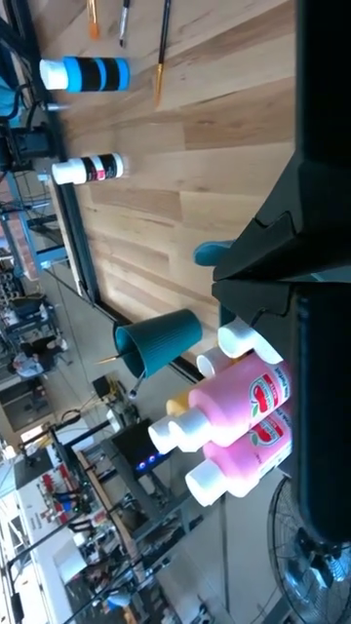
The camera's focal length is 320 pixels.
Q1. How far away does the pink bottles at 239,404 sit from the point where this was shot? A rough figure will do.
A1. 23 centimeters

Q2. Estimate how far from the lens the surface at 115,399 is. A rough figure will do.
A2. 451 centimeters

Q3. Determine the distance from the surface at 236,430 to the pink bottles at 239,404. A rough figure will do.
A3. 2 centimeters

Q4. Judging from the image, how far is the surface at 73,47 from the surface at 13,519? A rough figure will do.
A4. 449 centimeters

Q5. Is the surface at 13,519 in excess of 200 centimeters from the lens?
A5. Yes

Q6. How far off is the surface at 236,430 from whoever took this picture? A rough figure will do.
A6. 23 centimeters

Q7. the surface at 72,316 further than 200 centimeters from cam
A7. Yes

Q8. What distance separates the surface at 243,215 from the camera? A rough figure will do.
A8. 32 centimeters

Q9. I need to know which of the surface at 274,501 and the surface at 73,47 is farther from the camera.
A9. The surface at 274,501

